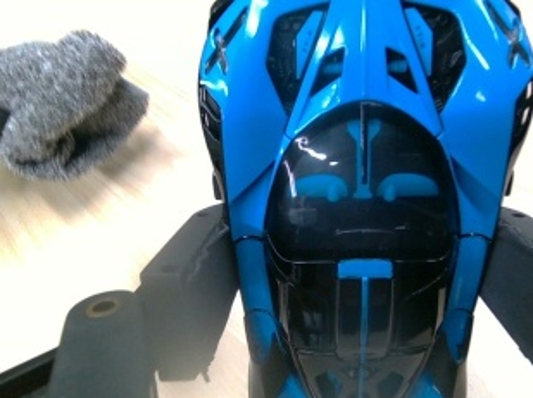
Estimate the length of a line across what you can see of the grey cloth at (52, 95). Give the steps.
True size ≈ 7.3 cm
Edges: (52, 43), (52, 178)
Size in the image = 178 - 43 = 135 px
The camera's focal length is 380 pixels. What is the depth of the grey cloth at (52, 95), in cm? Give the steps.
Depth = focal length × true size / size in the image = 380 × 7.3 / 135 = 20.5 cm
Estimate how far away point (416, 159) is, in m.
0.068
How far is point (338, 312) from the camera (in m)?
0.076
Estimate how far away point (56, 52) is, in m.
0.195
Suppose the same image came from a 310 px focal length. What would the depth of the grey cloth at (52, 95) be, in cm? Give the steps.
Depth = focal length × true size / size in the image = 310 × 7.3 / 135 = 16.8 cm
